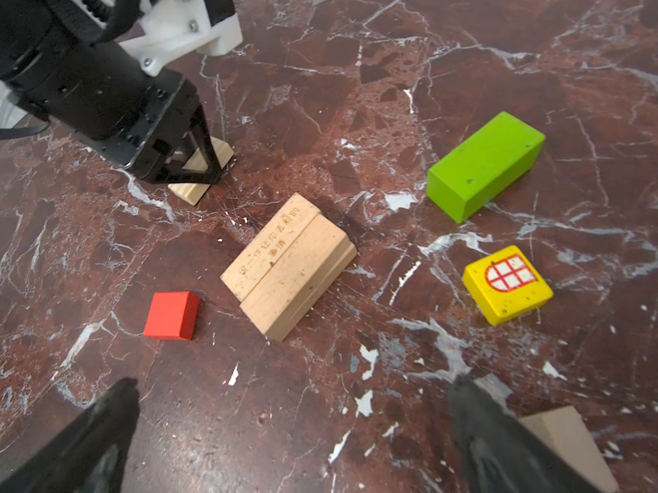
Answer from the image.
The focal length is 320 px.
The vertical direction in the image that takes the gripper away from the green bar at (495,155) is down.
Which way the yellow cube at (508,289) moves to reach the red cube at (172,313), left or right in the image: left.
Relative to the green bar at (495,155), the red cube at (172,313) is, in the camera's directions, 207 mm left, 99 mm down and 35 mm forward.
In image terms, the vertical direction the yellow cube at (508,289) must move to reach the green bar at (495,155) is up.
